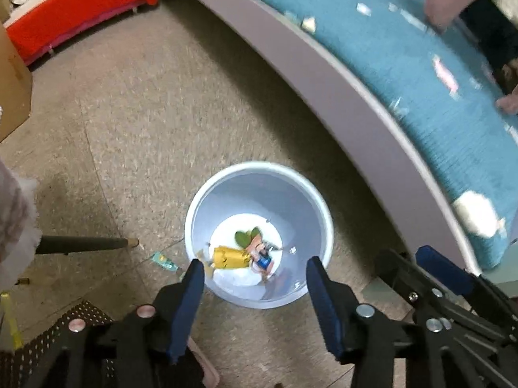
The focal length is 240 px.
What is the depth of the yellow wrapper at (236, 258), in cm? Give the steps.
Actual size ≈ 9.8 cm
Edges: (212, 257), (251, 259)
Size in pixels = √((251 - 212)² + (259 - 257)²) = 39 px
Distance from the camera = focal length × actual size / size in pixels = 240 × 9.8 / 39 = 60.3 cm
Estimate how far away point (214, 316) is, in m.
0.58
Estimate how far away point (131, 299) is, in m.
0.56
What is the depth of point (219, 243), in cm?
61.8
